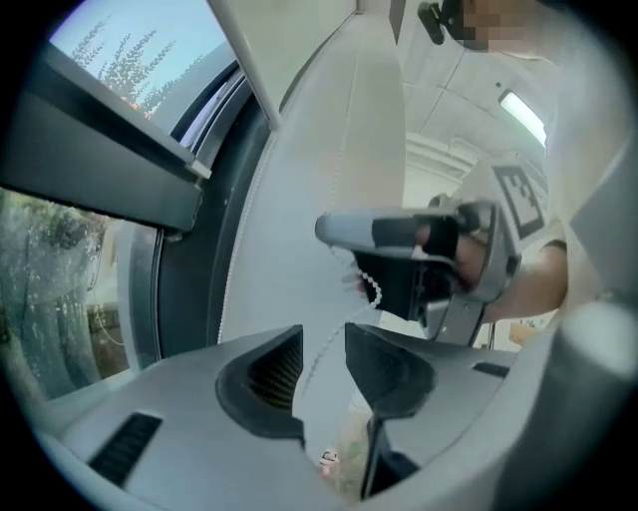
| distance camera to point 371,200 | 19.0 cm |
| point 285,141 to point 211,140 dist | 11.4 cm |
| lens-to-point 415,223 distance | 8.4 cm |
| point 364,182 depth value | 19.3 cm |
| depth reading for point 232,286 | 20.6 cm |
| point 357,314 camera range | 19.5 cm |
